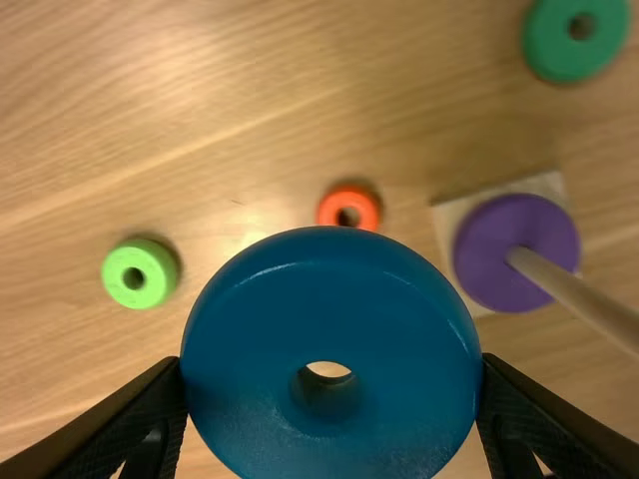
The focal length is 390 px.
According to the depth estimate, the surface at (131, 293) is 28.0 centimetres from the camera.
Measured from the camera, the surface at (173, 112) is 26.6 centimetres away.
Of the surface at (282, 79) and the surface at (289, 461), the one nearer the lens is the surface at (289, 461).
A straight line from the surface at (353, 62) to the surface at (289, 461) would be 23.5 centimetres long.
